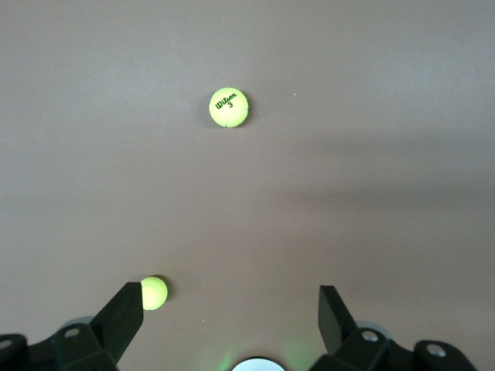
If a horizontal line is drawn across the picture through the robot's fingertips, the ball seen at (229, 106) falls above it.
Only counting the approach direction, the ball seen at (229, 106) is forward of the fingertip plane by 14.1 inches.
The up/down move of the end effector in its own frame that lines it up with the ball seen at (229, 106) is 6.7 inches up.
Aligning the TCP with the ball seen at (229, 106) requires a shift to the left.
